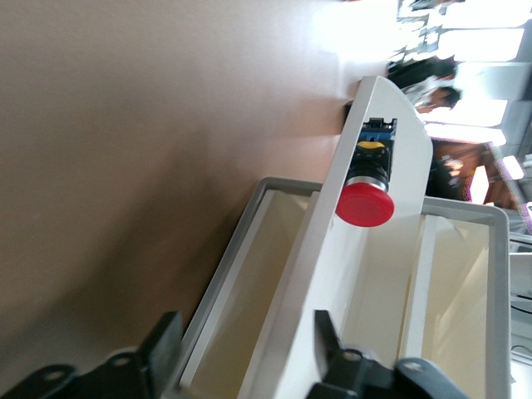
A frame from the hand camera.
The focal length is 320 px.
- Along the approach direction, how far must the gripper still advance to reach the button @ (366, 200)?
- 0.053 m
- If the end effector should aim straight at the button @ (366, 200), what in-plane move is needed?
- Right 0.074 m and up 0.059 m
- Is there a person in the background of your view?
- Yes, there is.
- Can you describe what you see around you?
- A red mushroom-shaped button with a dark body lies on a white surface between two pale bins with grey rims. Your dark gripper fingers show at the bottom edge, and a smooth brownish surface fills much of the left side. In the background there are bright lights and a person, all appearing tilted sideways.
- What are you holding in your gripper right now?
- Nothing, the gripper is empty.
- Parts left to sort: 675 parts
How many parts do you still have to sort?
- I still have 675 parts left to sort.
